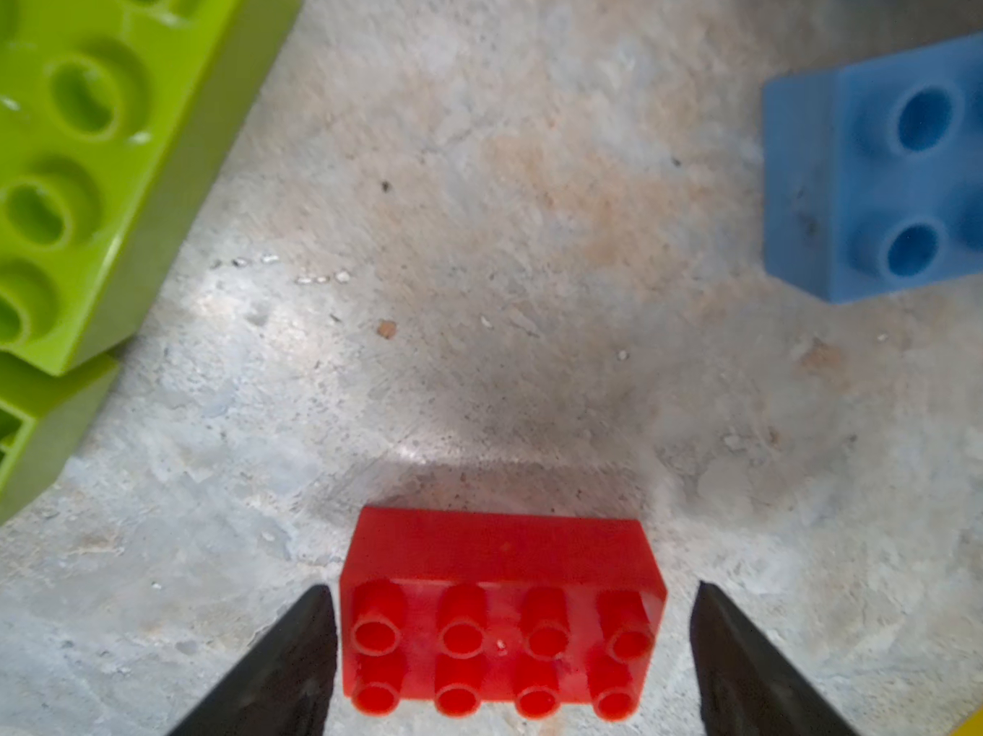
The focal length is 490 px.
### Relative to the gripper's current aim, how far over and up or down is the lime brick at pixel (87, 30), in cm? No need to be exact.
Left 5 centimeters and up 9 centimeters

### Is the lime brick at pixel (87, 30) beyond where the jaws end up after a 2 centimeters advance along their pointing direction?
No

